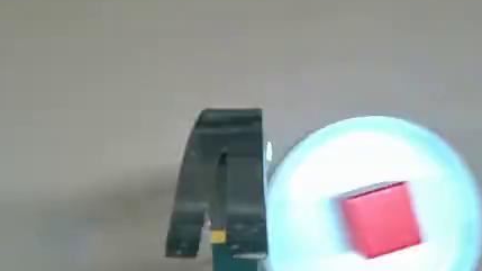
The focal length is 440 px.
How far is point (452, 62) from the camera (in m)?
0.380
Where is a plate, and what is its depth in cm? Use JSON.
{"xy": [436, 262], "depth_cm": 37.5}
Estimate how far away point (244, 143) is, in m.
0.127
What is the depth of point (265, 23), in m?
0.369
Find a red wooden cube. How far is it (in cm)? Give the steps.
Position in the image: (380, 219)
Opposite edges: (371, 189), (389, 254)
Apparent span = sqrt((389 - 371)^2 + (254 - 189)^2) = 67 px
True span: about 5.0 cm
Distance from the camera = focal length * true span / apparent span = 440 * 5.0 / 67 = 32.8 cm
